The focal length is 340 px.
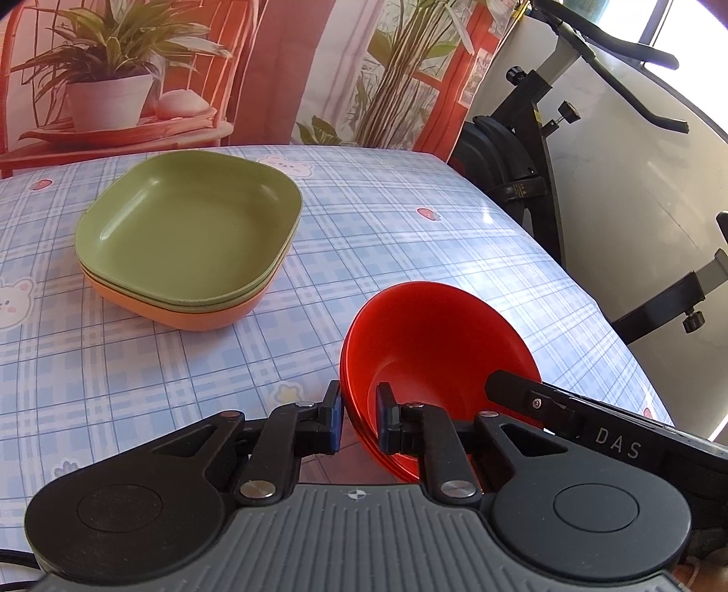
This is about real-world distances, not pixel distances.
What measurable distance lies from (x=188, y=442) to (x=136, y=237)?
19.7 cm

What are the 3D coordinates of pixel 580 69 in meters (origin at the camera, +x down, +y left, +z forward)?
(-0.740, -0.694, 0.685)

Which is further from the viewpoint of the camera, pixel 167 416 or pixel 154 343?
pixel 154 343

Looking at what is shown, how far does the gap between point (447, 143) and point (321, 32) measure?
0.408m

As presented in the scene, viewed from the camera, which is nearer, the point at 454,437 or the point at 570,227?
the point at 454,437

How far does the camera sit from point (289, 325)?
226mm

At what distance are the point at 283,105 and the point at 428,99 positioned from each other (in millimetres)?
309

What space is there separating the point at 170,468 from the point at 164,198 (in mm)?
242

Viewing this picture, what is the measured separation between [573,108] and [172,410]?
872 mm

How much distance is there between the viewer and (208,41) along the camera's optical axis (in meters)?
0.352

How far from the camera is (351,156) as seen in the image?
447mm

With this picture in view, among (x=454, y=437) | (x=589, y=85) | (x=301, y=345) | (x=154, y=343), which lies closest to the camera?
(x=454, y=437)

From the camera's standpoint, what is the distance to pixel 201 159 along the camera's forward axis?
0.240 metres

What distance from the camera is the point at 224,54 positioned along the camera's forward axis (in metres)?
0.384

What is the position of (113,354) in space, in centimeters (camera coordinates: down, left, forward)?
(2.8, 14.7, 16.6)

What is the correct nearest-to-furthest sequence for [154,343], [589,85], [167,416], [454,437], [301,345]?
[454,437] < [167,416] < [154,343] < [301,345] < [589,85]

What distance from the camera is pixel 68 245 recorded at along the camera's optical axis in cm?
19.8

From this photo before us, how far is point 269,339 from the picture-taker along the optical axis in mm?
214

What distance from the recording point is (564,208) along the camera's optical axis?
34.74 inches

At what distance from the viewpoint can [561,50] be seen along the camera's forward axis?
0.515m

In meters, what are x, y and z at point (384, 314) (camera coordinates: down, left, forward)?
(0.004, -0.014, 0.179)

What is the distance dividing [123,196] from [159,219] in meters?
0.036

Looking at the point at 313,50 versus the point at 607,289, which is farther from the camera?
the point at 607,289
